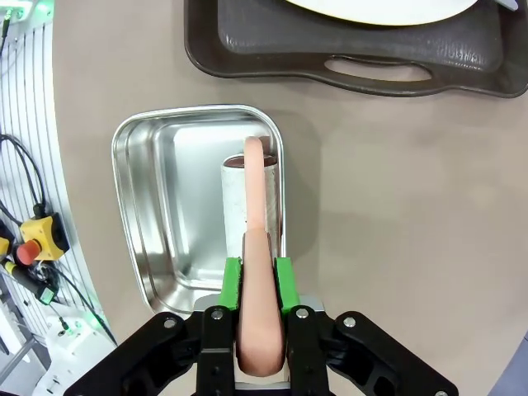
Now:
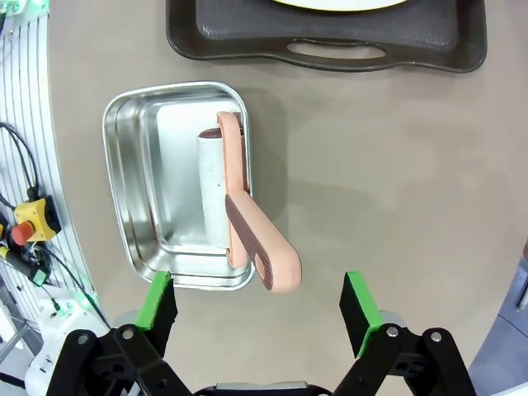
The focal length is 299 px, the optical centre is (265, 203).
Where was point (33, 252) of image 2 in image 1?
[40, 269]
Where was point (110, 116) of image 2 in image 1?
[121, 142]
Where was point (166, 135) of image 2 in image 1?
[184, 161]
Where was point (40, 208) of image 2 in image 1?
[46, 226]
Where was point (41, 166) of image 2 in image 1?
[48, 182]
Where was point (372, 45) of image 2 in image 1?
[416, 65]
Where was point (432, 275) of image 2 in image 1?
[464, 307]
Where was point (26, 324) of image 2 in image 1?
[33, 338]
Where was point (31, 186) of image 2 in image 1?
[38, 202]
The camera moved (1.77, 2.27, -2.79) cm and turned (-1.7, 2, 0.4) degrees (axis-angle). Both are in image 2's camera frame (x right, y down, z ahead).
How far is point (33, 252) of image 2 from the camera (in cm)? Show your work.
Match in image 1: (40, 269)
Lens distortion: too large to triangulate
Depth by eye ≈ 51.9 cm
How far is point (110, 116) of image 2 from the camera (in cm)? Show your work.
Match in image 1: (121, 142)
Lens distortion: too large to triangulate
Depth by eye ≈ 22.5 cm
